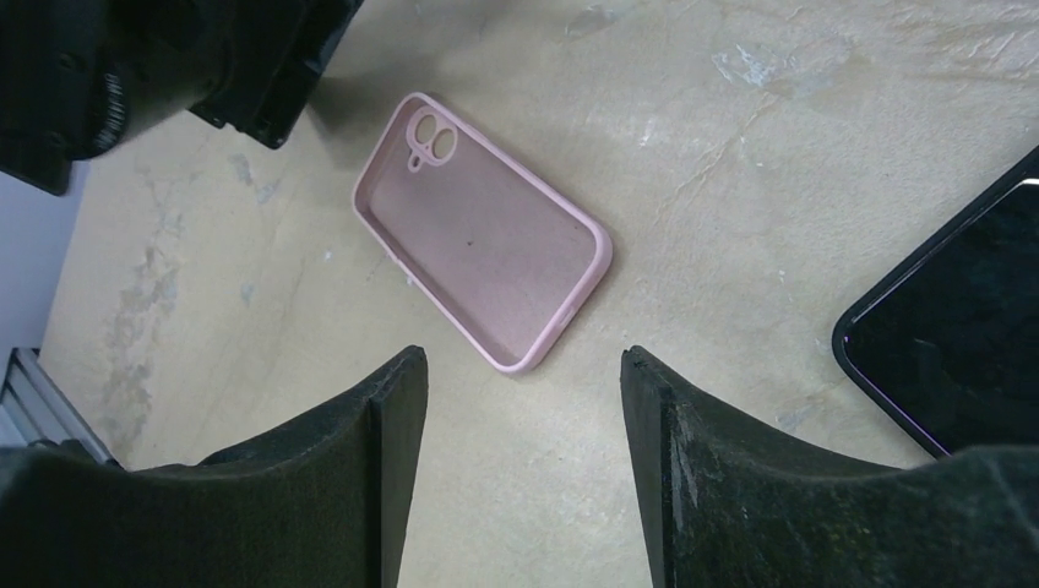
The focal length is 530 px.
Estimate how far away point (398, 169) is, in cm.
29.3
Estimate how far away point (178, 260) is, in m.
0.41
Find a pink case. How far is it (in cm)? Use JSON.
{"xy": [502, 251], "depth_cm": 24.9}
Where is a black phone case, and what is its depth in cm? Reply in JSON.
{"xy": [921, 256], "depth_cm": 15.6}
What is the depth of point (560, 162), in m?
0.24
